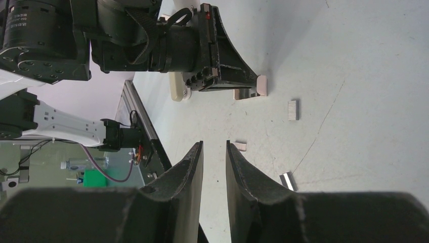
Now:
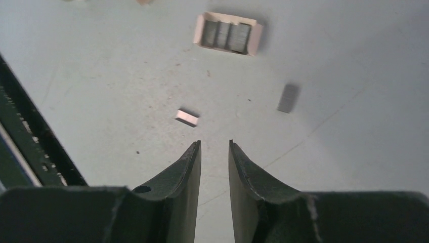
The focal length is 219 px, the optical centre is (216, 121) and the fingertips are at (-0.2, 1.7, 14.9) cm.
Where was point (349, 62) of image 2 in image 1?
[326, 68]
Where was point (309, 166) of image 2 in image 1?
[328, 159]
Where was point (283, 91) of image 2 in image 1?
[290, 105]
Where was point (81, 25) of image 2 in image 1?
[187, 111]
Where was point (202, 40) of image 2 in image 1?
[239, 96]
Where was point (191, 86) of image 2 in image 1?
[239, 125]
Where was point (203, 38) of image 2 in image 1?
[239, 95]
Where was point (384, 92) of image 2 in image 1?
[361, 77]
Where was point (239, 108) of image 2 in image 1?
[267, 129]
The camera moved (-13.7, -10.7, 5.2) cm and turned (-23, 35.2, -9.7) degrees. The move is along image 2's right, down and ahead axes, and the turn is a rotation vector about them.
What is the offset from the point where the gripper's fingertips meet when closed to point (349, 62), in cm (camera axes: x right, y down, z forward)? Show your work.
Same point in image 1: (326, 68)
Lens distortion: small
With the camera's turn undone = (326, 68) rotated by (23, -35.2, 9.7) degrees = (204, -19)
Parallax in x = 204 - 349 = -145 px
Pixels from centre = 204 - 216 = -12 px
Depth = (focal length · move right - pixels from centre · move ahead) / parallax = (219 · (-13.7) - (-12) · 5.2) / (-145) = (-3000.3 - (-62.4)) / (-145) = -2937.9 / (-145) = 20.3 cm
Right of the camera ≈ 12.5 cm
Down from the camera ≈ -5.6 cm
From the fingertips = (right, down, depth) - fingertips = (12.5, -5.6, 20.3) - (-0.2, 1.7, 14.9) = (12.7, -7.3, 5.4) cm
Between the fingers? no
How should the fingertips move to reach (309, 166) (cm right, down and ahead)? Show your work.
Same point in image 1: (328, 159)
Lens distortion: small
With the camera's turn undone = (328, 159) rotated by (23, -35.2, 9.7) degrees = (184, 74)
Parallax in x = 184 - 309 = -125 px
Pixels from centre = 184 - 216 = -32 px
Depth = (focal length · move right - pixels from centre · move ahead) / parallax = (219 · (-13.7) - (-32) · 5.2) / (-125) = (-3000.3 - (-166.4)) / (-125) = -2833.9 / (-125) = 22.7 cm
Right of the camera = (x - centre x) · depth / focal length = (309 - 216) · 22.7 / 219 = 9.6 cm
Down from the camera = (y - centre y) · depth / focal length = (166 - 121) · 22.7 / 219 = 4.7 cm
From the fingertips = (right, down, depth) - fingertips = (9.6, 4.7, 22.7) - (-0.2, 1.7, 14.9) = (9.8, 3.0, 7.8) cm
Between the fingers? no
